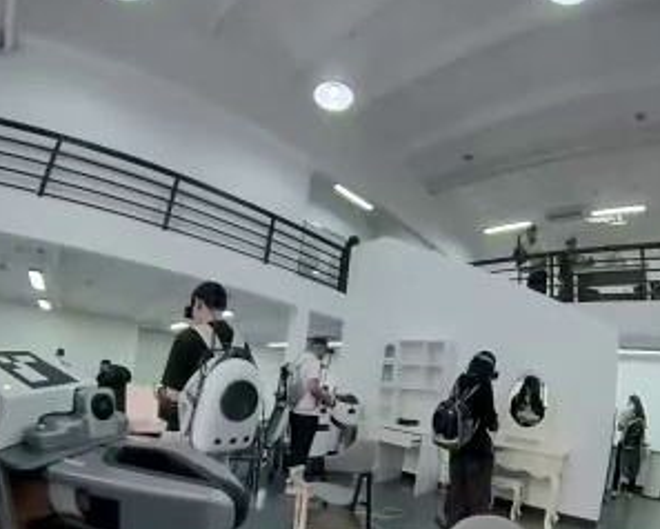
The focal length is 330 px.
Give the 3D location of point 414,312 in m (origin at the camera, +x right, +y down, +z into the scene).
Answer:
(1.154, 0.617, 4.509)

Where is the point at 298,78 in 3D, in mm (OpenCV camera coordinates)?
(-481, -2990, 5433)

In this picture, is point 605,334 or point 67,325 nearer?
point 605,334

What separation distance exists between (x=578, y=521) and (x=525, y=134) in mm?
5858

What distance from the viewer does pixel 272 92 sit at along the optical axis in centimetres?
540.3

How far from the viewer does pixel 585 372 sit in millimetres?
2861

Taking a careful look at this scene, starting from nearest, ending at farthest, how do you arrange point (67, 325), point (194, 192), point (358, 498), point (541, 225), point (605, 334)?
point (358, 498)
point (605, 334)
point (194, 192)
point (67, 325)
point (541, 225)

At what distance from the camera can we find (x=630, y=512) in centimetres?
241.8

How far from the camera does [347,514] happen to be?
1572mm

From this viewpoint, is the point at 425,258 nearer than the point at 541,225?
Yes

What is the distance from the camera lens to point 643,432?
3.351m

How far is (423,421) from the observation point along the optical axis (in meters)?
3.768

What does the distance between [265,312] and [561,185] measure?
601.5 cm

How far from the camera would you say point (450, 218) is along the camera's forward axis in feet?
24.880

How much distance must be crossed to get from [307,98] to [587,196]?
5.499 m

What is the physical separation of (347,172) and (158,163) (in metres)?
3.040

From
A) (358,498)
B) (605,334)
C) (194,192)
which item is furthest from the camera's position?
(194,192)

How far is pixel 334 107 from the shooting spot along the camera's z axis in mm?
4791

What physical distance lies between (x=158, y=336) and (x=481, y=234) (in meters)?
7.579

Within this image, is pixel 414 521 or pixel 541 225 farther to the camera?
pixel 541 225

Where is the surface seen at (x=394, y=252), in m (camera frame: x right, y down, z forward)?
(0.960, -0.203, 5.125)

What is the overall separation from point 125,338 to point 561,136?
880.5cm

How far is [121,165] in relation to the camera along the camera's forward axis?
3925 millimetres
